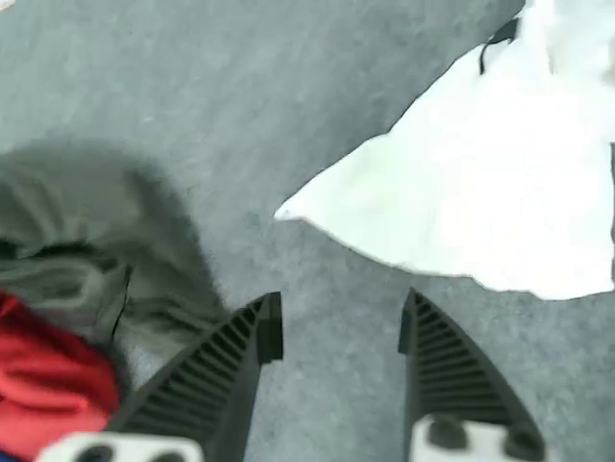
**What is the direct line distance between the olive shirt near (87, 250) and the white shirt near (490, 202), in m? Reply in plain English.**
As the crow flies, the olive shirt near (87, 250) to the white shirt near (490, 202) is 0.248 m.

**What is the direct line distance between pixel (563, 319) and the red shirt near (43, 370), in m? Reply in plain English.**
As the crow flies, pixel (563, 319) to the red shirt near (43, 370) is 0.325 m.

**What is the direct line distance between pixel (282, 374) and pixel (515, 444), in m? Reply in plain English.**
As the crow flies, pixel (282, 374) to pixel (515, 444) is 0.234 m.

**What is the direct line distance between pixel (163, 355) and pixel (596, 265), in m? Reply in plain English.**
As the crow flies, pixel (163, 355) to pixel (596, 265) is 0.265 m.

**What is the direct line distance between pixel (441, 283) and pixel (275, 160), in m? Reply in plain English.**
As the crow flies, pixel (441, 283) to pixel (275, 160) is 0.146 m.

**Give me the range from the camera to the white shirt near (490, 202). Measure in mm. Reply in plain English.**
Measured from the camera, the white shirt near (490, 202) is 277 mm away.

